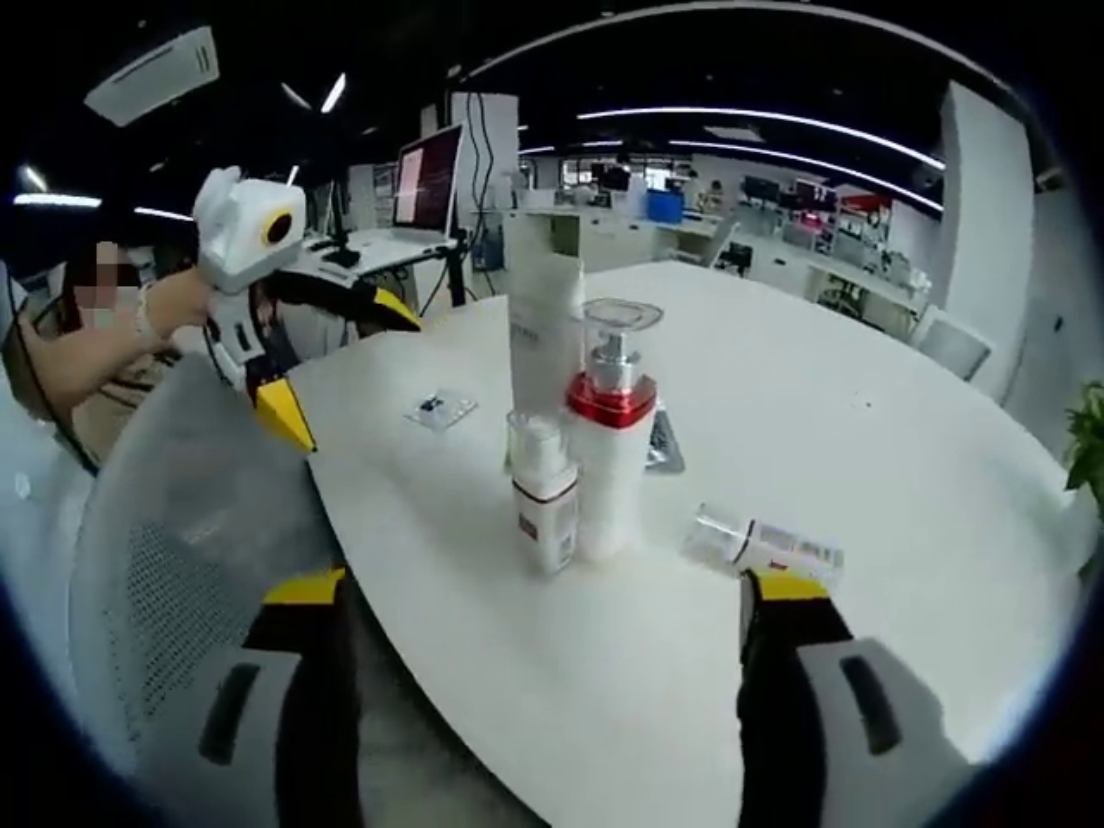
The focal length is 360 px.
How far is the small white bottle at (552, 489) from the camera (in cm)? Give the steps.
True span ≈ 3.2 cm
Endpoints: (514, 494), (576, 487)
Span in the image = √((576 - 514)² + (494 - 487)²) = 62 px
Depth = focal length × true span / span in the image = 360 × 3.2 / 62 = 18.6 cm
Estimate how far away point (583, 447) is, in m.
0.178
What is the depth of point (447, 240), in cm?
60.4
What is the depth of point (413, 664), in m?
0.168
